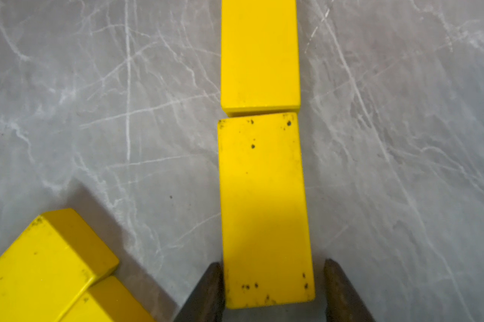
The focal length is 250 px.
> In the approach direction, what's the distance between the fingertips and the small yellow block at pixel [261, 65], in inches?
1.4 inches
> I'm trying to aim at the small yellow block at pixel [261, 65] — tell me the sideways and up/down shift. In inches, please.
0.2 inches left and 2.6 inches up
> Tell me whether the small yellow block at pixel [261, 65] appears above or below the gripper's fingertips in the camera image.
above
